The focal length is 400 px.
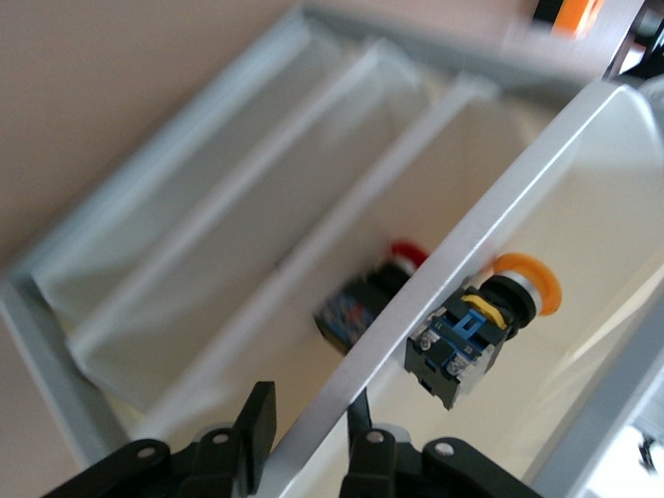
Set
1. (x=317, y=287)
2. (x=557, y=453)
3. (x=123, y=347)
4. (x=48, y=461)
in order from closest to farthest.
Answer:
(x=557, y=453) < (x=317, y=287) < (x=123, y=347) < (x=48, y=461)

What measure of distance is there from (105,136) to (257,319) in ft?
0.525

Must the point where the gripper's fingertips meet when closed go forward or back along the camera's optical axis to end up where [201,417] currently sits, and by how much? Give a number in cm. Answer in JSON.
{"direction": "forward", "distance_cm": 2.5}

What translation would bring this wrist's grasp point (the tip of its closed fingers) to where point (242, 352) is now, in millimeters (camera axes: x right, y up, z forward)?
(-33, 16, 23)

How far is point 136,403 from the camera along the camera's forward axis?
211mm

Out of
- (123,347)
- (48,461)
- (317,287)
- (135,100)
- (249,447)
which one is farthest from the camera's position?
(48,461)

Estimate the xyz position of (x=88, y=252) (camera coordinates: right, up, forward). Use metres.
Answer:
(-0.158, 0.001, 0.256)

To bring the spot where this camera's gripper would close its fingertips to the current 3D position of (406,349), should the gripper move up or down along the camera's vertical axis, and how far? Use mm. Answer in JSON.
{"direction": "up", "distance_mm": 25}

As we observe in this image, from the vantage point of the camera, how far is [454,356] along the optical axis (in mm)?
149

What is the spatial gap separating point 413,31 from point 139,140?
0.187m

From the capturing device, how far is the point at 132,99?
0.246 meters

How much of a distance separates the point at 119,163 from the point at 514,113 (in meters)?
0.245

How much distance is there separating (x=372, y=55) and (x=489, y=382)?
0.224 metres

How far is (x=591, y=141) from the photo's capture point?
0.600 ft

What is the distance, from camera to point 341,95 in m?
0.249

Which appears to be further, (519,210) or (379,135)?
(379,135)

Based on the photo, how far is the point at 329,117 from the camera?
25.1 cm

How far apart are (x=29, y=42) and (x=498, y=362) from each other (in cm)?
32.4

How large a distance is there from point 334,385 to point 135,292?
144 millimetres

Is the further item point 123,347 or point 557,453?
point 123,347

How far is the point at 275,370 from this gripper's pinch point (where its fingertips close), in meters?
0.050

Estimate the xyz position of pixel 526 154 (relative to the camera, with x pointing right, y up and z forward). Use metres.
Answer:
(0.075, 0.039, 0.158)

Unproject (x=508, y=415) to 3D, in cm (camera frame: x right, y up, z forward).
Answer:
(11.1, -10.4, 25.5)

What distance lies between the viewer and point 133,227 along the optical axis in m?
0.265

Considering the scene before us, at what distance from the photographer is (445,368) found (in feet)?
0.485

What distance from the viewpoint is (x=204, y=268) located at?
0.244 m

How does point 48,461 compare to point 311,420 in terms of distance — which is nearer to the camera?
point 311,420
